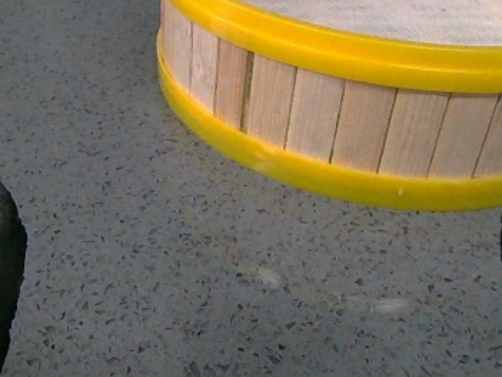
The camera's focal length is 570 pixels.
Q1. Figure out the distance from the fingertips to the steamer basket at column 361, row 118.
A: 55 mm B: 111 mm C: 221 mm D: 28 mm
A1. B: 111 mm

